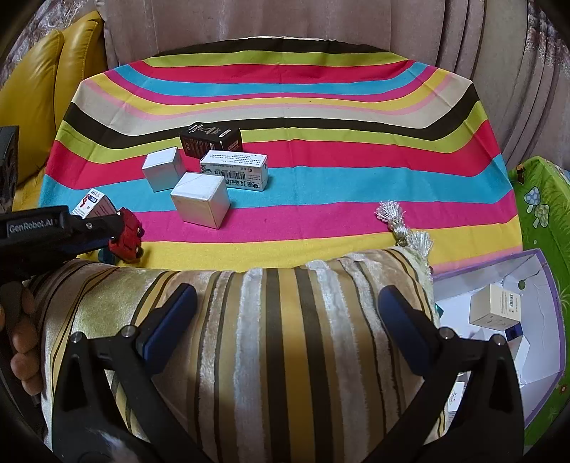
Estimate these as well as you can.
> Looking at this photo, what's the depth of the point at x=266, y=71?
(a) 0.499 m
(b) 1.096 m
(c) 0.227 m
a
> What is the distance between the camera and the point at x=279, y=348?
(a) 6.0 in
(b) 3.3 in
b
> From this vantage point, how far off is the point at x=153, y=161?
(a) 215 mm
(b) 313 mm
a
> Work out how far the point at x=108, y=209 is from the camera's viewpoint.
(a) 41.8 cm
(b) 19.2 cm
b
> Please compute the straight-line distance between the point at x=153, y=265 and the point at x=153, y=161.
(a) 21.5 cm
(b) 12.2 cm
b
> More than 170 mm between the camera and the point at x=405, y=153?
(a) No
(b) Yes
b
